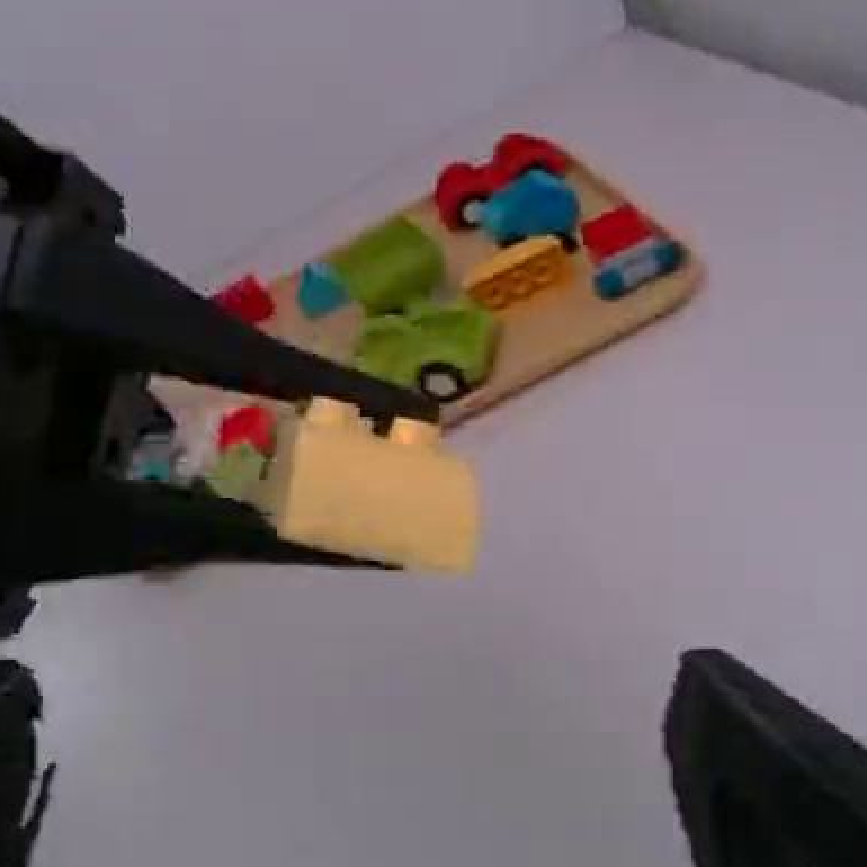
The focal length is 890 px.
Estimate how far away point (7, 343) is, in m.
0.153
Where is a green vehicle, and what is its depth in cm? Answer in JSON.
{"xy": [431, 350], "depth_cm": 50.6}
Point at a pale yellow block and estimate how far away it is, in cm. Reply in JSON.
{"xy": [345, 489], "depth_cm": 14.9}
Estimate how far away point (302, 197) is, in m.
0.824
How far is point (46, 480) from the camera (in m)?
0.153
